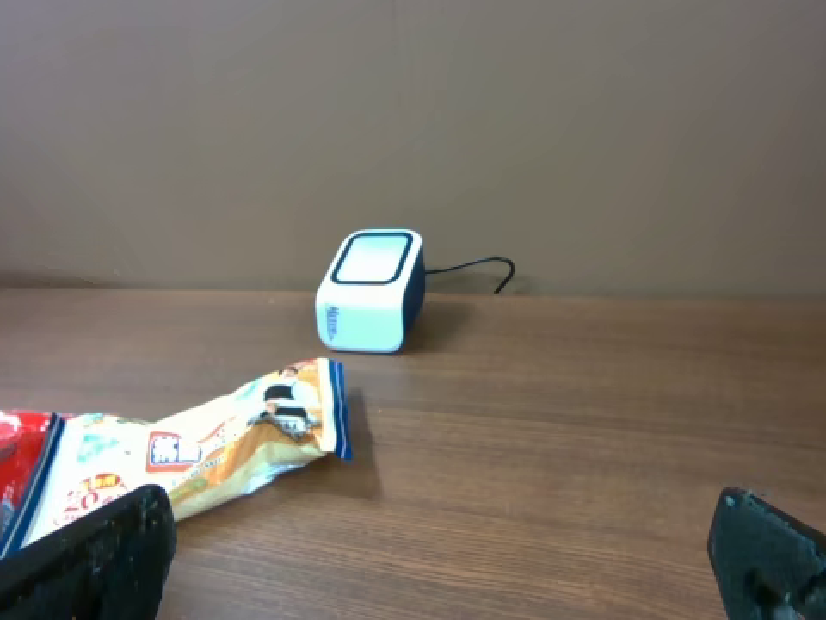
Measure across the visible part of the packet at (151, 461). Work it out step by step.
Physical span ≈ 20.6 cm
Edges: (30, 489), (347, 416)
Apparent span = √((347 - 30)² + (489 - 416)²) = 325 px
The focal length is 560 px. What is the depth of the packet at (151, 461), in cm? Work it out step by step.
Depth = focal length · physical span / apparent span = 560 · 20.6 / 325 = 35.5 cm
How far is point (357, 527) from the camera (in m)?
0.339
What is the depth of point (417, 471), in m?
0.381
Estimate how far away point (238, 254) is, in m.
0.719
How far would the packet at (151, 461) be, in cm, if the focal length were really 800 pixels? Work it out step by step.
Depth = focal length · physical span / apparent span = 800 · 20.6 / 325 = 50.7 cm
